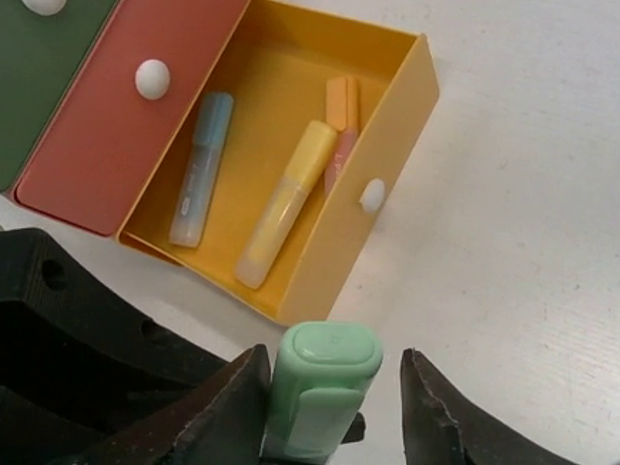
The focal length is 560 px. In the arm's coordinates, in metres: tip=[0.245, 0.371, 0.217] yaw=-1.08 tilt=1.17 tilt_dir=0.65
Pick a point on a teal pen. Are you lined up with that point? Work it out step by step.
Teal pen: pixel (327, 361)
Going straight down, the gripper lands at: (334, 364)
Gap right in the picture: about 0.010 m
Gap up in the picture: about -0.003 m
Picture right, in the arm's axes = (cos(yaw), sin(yaw)) = (cos(-1.08), sin(-1.08)) = (0.471, -0.882)
Picture up, in the arm's axes = (-sin(yaw), cos(yaw)) = (0.882, 0.471)
Move = gap right * picture right + gap up * picture up = 0.010 * (0.471, -0.882) + (-0.003) * (0.882, 0.471) = (0.002, -0.010) m
Goal = tip + move = (0.245, 0.371) + (0.002, -0.010) = (0.247, 0.361) m
Distance to move = sqrt(0.002^2 + (-0.010)^2) = 0.010 m
Lined up (within 0.02 m)? 0.010 < 0.02, so yes
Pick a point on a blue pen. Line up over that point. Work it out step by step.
Blue pen: pixel (213, 121)
Going straight down, the gripper lands at: (334, 364)
Gap right in the picture: about -0.167 m
Gap up in the picture: about 0.206 m
Picture right, in the arm's axes = (cos(yaw), sin(yaw)) = (cos(-1.08), sin(-1.08)) = (0.471, -0.882)
Picture up, in the arm's axes = (-sin(yaw), cos(yaw)) = (0.882, 0.471)
Move = gap right * picture right + gap up * picture up = -0.167 * (0.471, -0.882) + 0.206 * (0.882, 0.471) = (0.103, 0.244) m
Goal = tip + move = (0.245, 0.371) + (0.103, 0.244) = (0.348, 0.615) m
Distance to move = sqrt(0.103^2 + 0.244^2) = 0.265 m
Lined up to begin with (within 0.02 m)? 0.265 >= 0.02, so no
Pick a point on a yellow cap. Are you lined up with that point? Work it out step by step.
Yellow cap: pixel (311, 154)
Going straight down, the gripper lands at: (334, 364)
Gap right in the picture: about -0.084 m
Gap up in the picture: about 0.161 m
Picture right, in the arm's axes = (cos(yaw), sin(yaw)) = (cos(-1.08), sin(-1.08)) = (0.471, -0.882)
Picture up, in the arm's axes = (-sin(yaw), cos(yaw)) = (0.882, 0.471)
Move = gap right * picture right + gap up * picture up = -0.084 * (0.471, -0.882) + 0.161 * (0.882, 0.471) = (0.102, 0.150) m
Goal = tip + move = (0.245, 0.371) + (0.102, 0.150) = (0.347, 0.521) m
Distance to move = sqrt(0.102^2 + 0.150^2) = 0.181 m
Lined up (within 0.02 m)? 0.181 >= 0.02, so no
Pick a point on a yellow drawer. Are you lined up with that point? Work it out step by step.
Yellow drawer: pixel (282, 52)
Going straight down, the gripper lands at: (334, 364)
Gap right in the picture: about -0.119 m
Gap up in the picture: about 0.261 m
Picture right, in the arm's axes = (cos(yaw), sin(yaw)) = (cos(-1.08), sin(-1.08)) = (0.471, -0.882)
Picture up, in the arm's axes = (-sin(yaw), cos(yaw)) = (0.882, 0.471)
Move = gap right * picture right + gap up * picture up = -0.119 * (0.471, -0.882) + 0.261 * (0.882, 0.471) = (0.174, 0.228) m
Goal = tip + move = (0.245, 0.371) + (0.174, 0.228) = (0.419, 0.599) m
Distance to move = sqrt(0.174^2 + 0.228^2) = 0.287 m
Lined up (within 0.02 m)? 0.287 >= 0.02, so no
